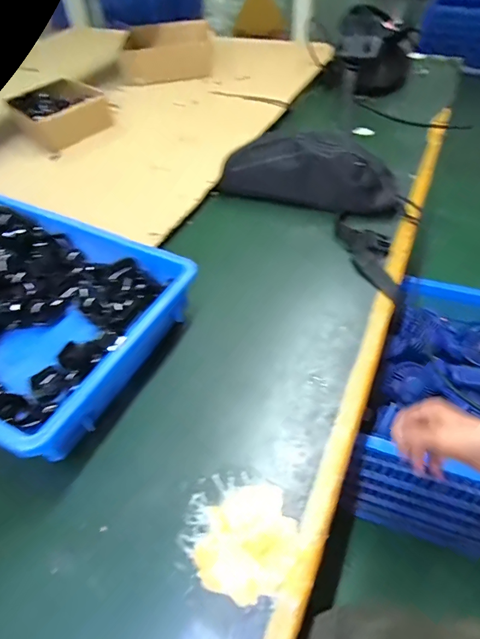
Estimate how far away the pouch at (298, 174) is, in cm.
60.3
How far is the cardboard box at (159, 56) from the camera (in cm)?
92.0
